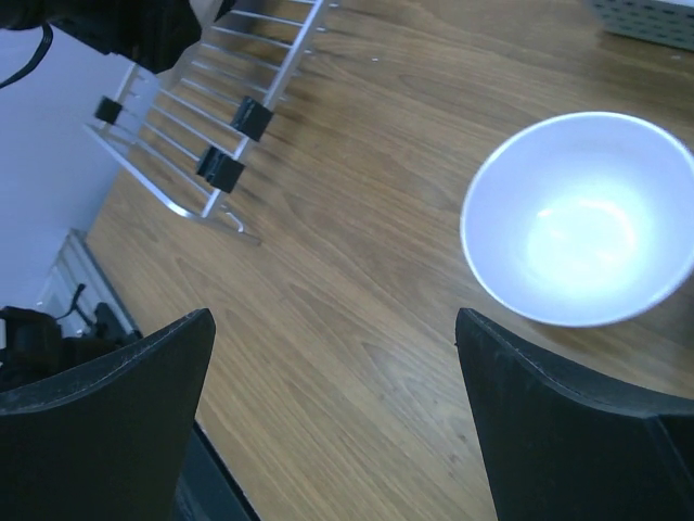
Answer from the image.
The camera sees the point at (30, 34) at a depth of 55 centimetres.
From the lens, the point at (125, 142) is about 58 centimetres away.
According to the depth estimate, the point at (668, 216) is 22 centimetres from the camera.
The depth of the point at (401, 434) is 31 centimetres.
